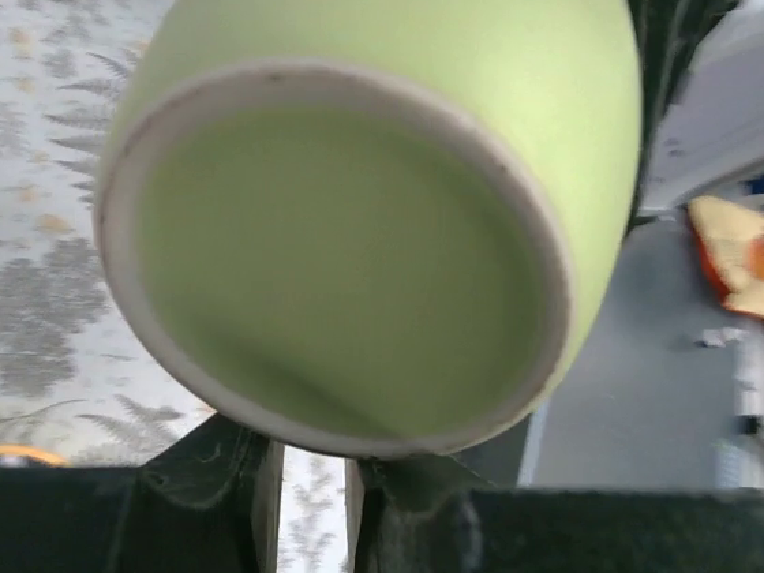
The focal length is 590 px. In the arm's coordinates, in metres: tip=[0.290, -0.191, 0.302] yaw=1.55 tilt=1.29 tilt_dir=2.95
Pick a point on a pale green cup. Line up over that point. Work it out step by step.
Pale green cup: pixel (370, 169)
Where the gripper would land: (96, 465)
Gap right in the image ≈ -0.041 m (measured parallel to the ground, though from here the point appears right of the landing spot)
Gap up in the image ≈ -0.003 m
Image right, in the arm's axes = (cos(yaw), sin(yaw)) = (cos(1.55), sin(1.55)) = (0.021, 1.000)
Image up, in the arm's axes = (-sin(yaw), cos(yaw)) = (-1.000, 0.021)
Move = gap right · image right + gap up · image up = -0.041 · (0.021, 1.000) + (-0.003) · (-1.000, 0.021) = (0.002, -0.041) m
New position = tip + move = (0.290, -0.191) + (0.002, -0.041) = (0.292, -0.232) m
Distance to move = √(0.002² + (-0.041)²) = 0.041 m
Lined up before moving (within 0.02 m)? 0.041 ≥ 0.02, so no
